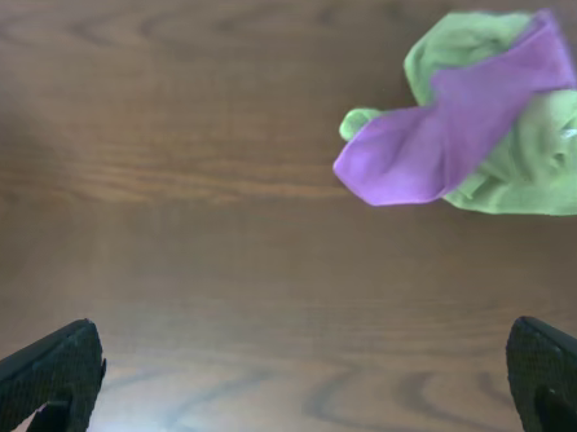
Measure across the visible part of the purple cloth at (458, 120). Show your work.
Physical size ~ 27.1 cm
Opposite edges: (358, 195), (564, 41)
Size in the image = sqrt((564 - 358)**2 + (195 - 41)**2) = 257 px
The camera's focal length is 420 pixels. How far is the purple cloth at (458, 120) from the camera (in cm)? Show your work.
Distance from the camera = focal length * physical size / size in the image = 420 * 27.1 / 257 = 44.3 cm
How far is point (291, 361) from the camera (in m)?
0.42
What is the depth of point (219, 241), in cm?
46.1
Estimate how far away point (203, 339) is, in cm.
42.9
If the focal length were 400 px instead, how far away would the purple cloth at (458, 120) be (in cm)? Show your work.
Distance from the camera = focal length * physical size / size in the image = 400 * 27.1 / 257 = 42.2 cm
